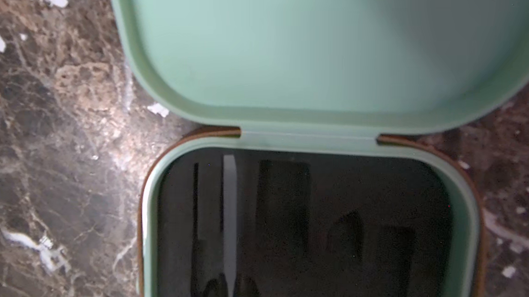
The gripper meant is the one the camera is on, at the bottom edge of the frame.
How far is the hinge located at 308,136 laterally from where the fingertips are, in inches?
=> Maybe 1.1 in to the right.
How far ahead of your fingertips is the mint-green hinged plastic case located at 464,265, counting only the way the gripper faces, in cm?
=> Looks like 1.6 cm.
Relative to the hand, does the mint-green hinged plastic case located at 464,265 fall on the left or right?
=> Right, as far as I can tell.
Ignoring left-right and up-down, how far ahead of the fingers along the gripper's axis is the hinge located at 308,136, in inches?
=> 1.3 in.
